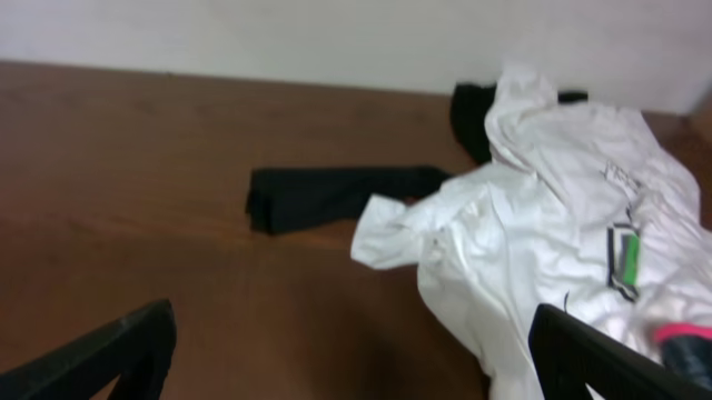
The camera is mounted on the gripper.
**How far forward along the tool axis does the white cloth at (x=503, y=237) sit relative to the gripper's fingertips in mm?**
Roughly 231 mm.

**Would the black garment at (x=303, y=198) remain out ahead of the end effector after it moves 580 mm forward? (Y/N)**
N.

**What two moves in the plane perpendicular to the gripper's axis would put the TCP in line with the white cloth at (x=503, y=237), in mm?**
Right: 144 mm and down: 108 mm.

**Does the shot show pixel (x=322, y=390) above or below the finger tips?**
Below.

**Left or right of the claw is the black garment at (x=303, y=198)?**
Left.

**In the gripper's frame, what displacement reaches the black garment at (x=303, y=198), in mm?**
Left: 54 mm, down: 88 mm and forward: 276 mm.

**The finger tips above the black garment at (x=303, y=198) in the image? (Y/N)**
N.

